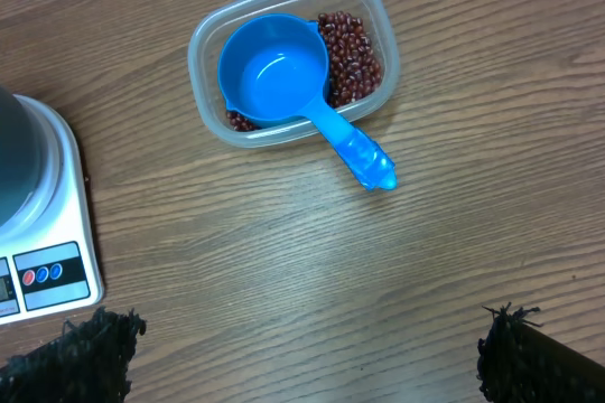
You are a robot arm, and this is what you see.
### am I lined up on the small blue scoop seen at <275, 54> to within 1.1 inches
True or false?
false

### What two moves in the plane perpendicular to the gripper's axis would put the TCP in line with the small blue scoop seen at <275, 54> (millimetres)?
left by 35 millimetres, up by 55 millimetres

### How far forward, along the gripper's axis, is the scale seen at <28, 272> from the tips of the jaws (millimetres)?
approximately 209 millimetres

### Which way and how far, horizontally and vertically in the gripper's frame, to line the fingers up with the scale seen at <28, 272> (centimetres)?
left by 27.2 centimetres, down by 13.4 centimetres

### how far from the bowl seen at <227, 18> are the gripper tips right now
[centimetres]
approximately 27.4 centimetres

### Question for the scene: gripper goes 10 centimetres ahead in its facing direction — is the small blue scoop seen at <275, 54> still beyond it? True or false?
true

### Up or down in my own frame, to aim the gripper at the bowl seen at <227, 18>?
up

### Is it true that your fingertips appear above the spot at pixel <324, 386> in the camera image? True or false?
true

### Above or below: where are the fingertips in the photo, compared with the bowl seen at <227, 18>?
below

